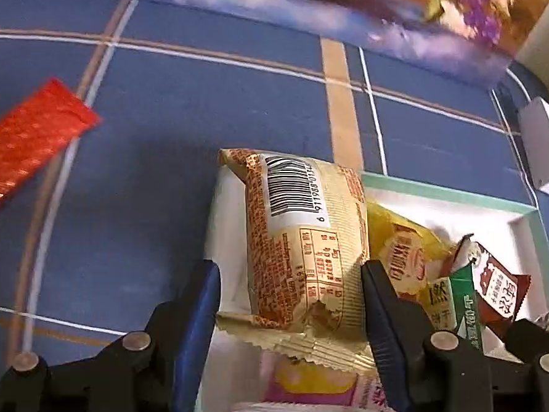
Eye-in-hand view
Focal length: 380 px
Viewing this photo upside down, on which side of the barcode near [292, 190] does the red wafer packet near [21, 142] appear: left or right? Format: JSON
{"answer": "right"}

If this image were shown on a transparent display and viewed from its back, is the red wafer packet near [21, 142] to the right or left of the barcode? Format: JSON
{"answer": "right"}

Is the sign of range_to(the red wafer packet near [21, 142]) minus range_to(the barcode) negative or positive? Format: JSON
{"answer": "positive"}

